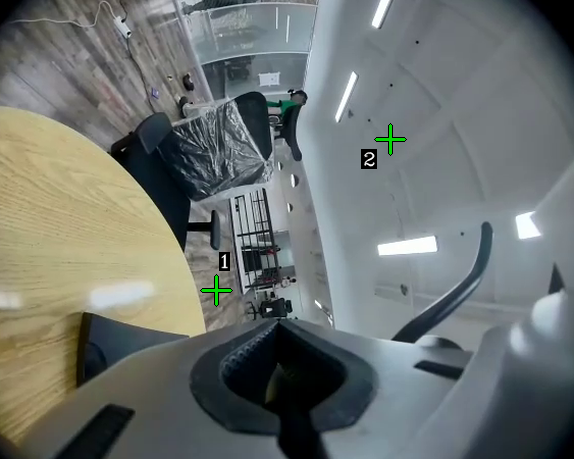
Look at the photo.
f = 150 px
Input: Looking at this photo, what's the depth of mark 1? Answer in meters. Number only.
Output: 2.00
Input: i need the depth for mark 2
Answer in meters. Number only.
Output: 2.80
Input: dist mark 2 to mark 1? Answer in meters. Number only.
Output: 4.43
